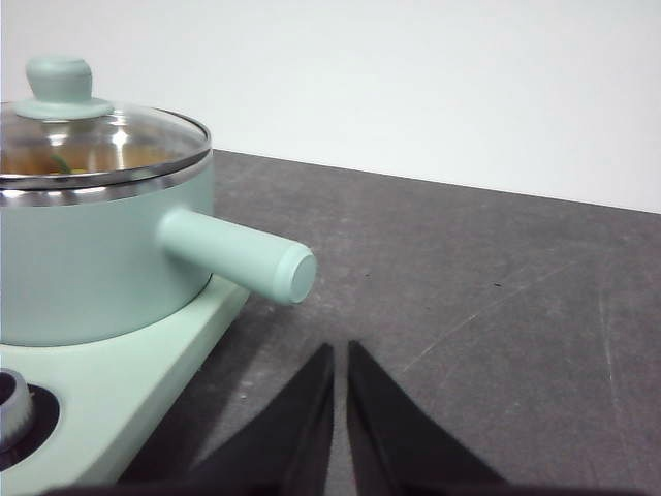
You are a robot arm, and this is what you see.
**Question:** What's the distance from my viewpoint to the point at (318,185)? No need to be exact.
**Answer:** The camera is 0.67m from the point at (318,185).

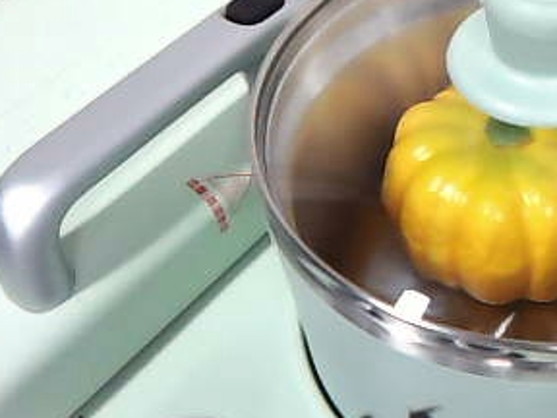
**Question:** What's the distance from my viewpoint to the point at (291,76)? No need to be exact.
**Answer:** The camera is 0.25m from the point at (291,76).

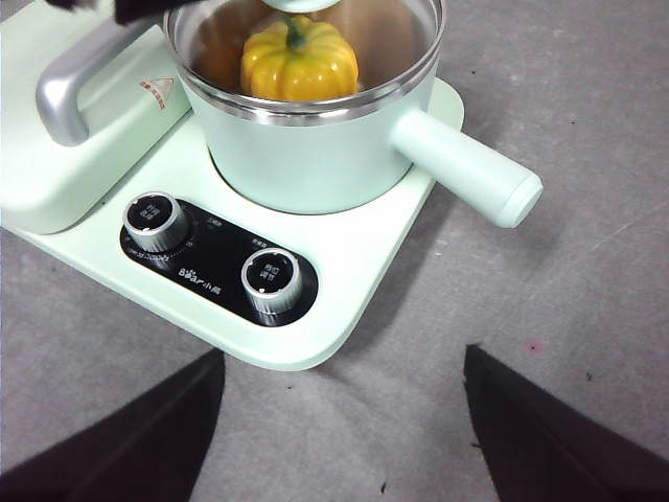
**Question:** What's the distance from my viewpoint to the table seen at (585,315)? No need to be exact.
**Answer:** The camera is 0.33m from the table seen at (585,315).

